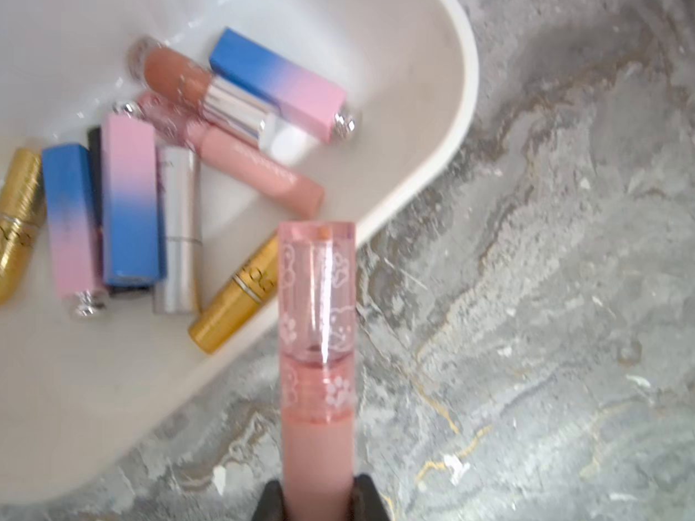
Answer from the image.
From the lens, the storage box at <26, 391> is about 16.2 centimetres away.
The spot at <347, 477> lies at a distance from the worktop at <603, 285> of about 18.3 centimetres.
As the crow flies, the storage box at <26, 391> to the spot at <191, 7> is 19.7 centimetres.
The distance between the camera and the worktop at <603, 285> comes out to 20.3 centimetres.
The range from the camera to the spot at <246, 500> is 17.4 centimetres.
